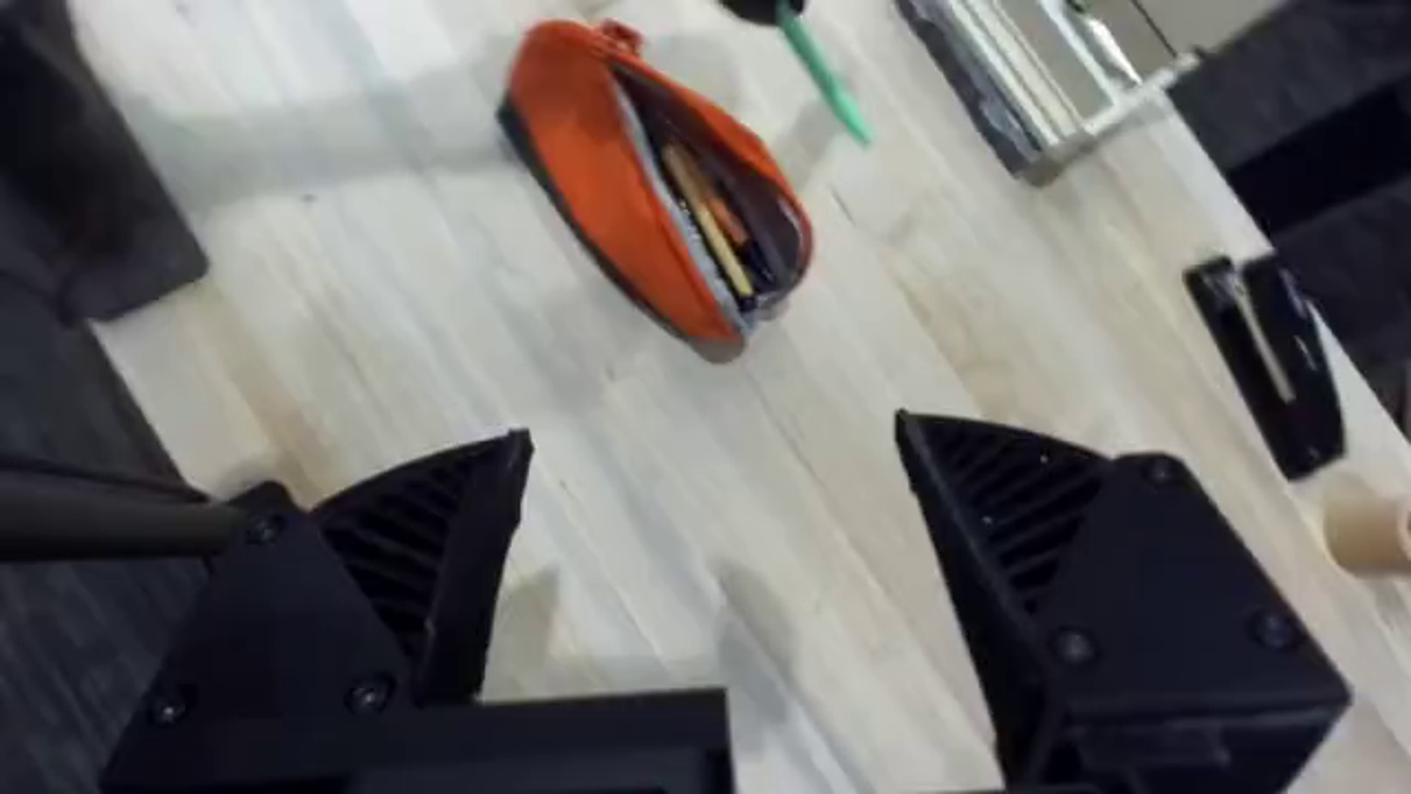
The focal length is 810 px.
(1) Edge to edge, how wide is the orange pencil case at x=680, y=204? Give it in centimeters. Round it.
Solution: 12
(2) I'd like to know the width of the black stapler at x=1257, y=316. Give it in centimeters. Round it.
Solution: 7
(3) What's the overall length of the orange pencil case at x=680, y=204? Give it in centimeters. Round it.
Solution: 23
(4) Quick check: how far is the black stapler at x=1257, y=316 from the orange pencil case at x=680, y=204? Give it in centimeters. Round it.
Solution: 47
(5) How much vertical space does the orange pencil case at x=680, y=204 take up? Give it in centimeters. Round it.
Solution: 10
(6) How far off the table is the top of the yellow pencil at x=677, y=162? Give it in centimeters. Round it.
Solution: 6
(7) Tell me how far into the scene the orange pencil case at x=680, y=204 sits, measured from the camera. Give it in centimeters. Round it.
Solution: 51
